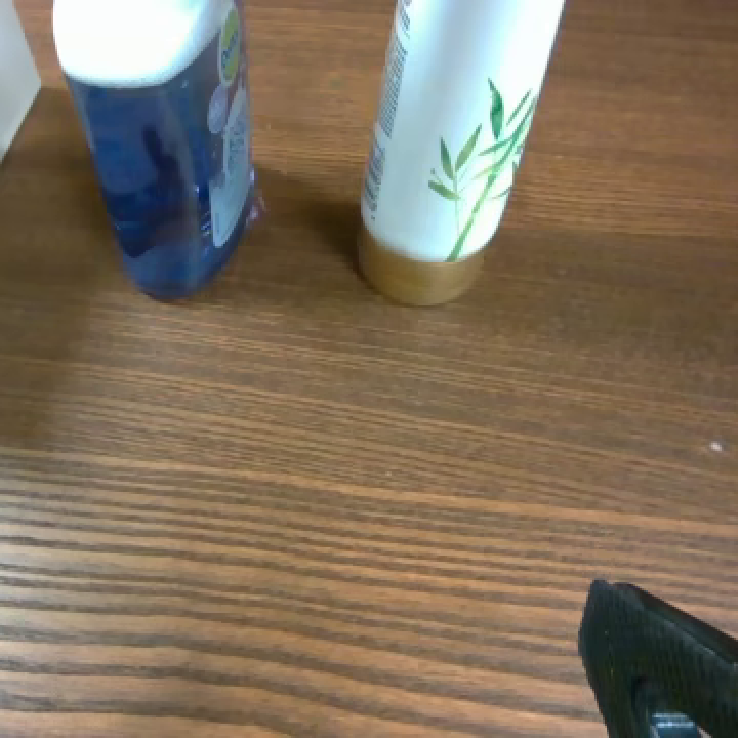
In the pointing direction, the distance still to close between the jaws and the small Pantene bottle @ (x=472, y=44) is 11.4 cm.
The lateral move that lines the hand up with the small Pantene bottle @ (x=472, y=44) is 4.8 cm right.
From the hand camera's perspective, the small Pantene bottle @ (x=472, y=44) is offset from the gripper centerline by 7.6 cm up.
Along the tool axis, the blue bottle @ (x=152, y=60) sits beyond the tool tip by 11.7 cm.
Lining the jaws up with the blue bottle @ (x=152, y=60) requires a translation of 3.4 cm left and 7.2 cm up.
